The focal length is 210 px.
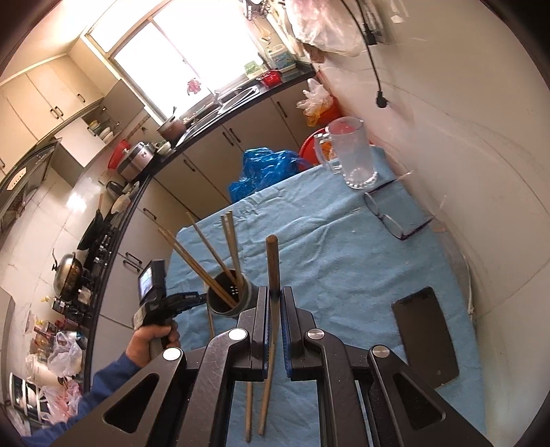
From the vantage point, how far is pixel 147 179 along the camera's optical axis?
140.3 cm

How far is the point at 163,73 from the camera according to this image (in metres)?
1.272

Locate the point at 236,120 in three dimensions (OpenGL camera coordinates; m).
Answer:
(-0.228, 0.773, -1.225)

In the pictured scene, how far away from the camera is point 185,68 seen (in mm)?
1290

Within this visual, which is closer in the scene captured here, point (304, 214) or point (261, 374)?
point (261, 374)

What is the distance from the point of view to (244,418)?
278mm

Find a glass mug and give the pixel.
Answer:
(354, 158)

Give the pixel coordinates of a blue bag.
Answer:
(264, 169)

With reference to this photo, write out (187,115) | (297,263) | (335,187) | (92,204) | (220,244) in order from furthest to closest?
(187,115) > (92,204) > (220,244) > (335,187) > (297,263)

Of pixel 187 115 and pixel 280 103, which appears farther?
pixel 187 115

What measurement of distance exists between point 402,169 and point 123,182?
2.110 meters

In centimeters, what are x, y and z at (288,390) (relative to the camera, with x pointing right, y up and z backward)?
(2.9, -25.5, -28.6)

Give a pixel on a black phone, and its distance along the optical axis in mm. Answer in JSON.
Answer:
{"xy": [426, 339], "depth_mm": 222}

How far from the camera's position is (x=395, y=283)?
30.3 centimetres

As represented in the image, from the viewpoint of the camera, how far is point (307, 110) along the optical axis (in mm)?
998

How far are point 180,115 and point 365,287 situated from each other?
81.31 inches

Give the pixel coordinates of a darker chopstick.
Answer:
[273, 261]

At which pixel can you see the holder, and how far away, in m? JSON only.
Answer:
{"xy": [230, 297], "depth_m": 0.365}

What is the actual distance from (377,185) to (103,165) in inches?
87.68

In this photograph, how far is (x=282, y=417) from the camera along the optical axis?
10.15 inches

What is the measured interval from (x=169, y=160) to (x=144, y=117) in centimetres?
70.3

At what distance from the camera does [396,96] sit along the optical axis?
388 millimetres
